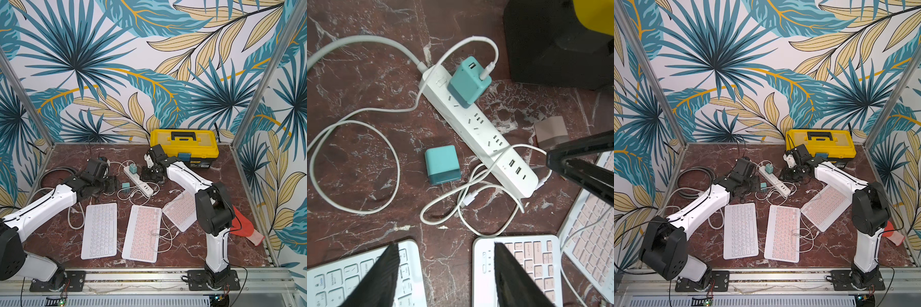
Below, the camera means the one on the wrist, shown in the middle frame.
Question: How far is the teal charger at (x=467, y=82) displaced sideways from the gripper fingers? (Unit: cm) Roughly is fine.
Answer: right by 3 centimetres

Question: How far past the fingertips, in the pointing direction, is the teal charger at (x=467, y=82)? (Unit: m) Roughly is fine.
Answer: approx. 0.16 metres

